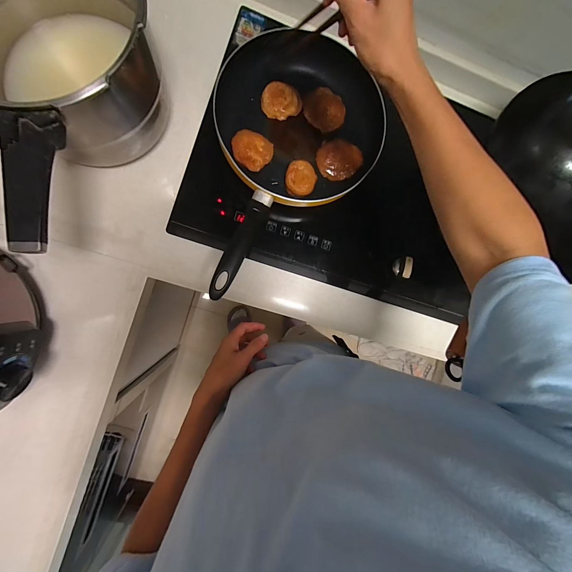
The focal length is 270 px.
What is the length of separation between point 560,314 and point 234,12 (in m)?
0.654

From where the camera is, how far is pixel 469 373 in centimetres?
23.9

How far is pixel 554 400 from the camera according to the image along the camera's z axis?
164mm

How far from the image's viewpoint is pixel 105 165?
16.76 inches

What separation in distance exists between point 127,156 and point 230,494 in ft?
1.552

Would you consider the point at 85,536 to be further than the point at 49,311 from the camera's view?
Yes

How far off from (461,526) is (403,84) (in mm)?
340

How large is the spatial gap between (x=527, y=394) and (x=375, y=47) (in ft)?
1.036

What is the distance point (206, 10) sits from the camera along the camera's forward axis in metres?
0.477

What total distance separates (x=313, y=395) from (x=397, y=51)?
1.185 feet

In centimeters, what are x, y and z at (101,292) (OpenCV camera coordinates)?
(-30.9, 1.2, 45.0)

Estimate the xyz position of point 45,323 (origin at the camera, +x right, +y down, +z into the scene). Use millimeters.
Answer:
(-389, 60, 433)

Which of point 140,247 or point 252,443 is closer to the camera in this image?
point 252,443

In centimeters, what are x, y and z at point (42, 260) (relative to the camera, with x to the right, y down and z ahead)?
(-39.8, -4.2, 43.8)

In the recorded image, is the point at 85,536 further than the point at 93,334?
Yes

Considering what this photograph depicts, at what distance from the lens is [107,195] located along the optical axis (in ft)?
1.499

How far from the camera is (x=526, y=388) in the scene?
18.0 centimetres

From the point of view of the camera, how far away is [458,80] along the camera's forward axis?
1.767 feet

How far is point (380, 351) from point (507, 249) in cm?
117.4

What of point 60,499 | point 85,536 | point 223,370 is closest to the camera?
point 223,370

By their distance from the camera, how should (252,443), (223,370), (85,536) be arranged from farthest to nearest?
(85,536) > (223,370) > (252,443)

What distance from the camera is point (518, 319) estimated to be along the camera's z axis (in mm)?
202

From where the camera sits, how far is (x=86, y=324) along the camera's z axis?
1.468ft
